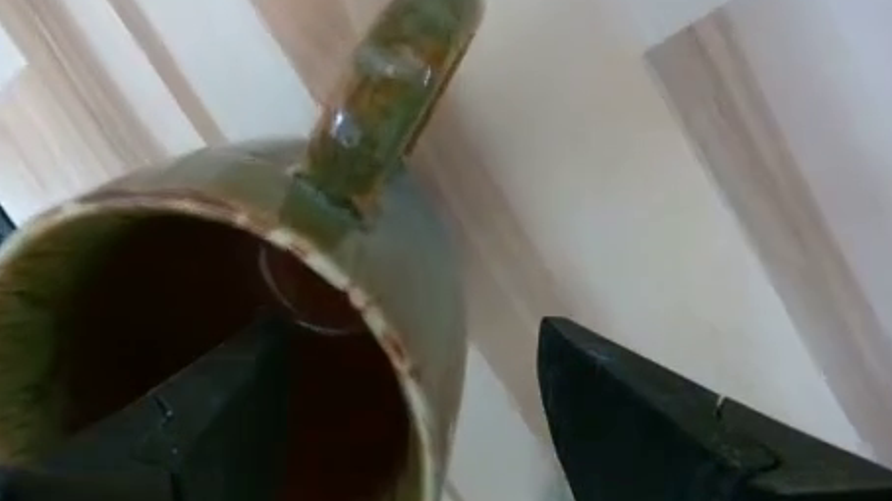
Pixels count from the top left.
In which lateral direction, left or right, does the mug located at (291,226) sit relative to the gripper?
left
Which direction, up or down in its own view, must the hand go to point right at the mug located at (291,226)?
up
